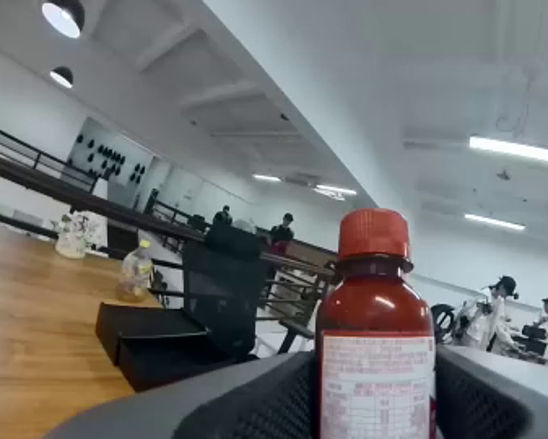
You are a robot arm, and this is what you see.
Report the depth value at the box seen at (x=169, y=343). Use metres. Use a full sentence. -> From the look of it, the box seen at (x=169, y=343) is 0.56 m from the camera.
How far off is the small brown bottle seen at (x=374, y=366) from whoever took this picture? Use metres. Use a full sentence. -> From the look of it, the small brown bottle seen at (x=374, y=366) is 0.07 m from the camera.
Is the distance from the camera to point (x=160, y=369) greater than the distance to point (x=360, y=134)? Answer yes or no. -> No.
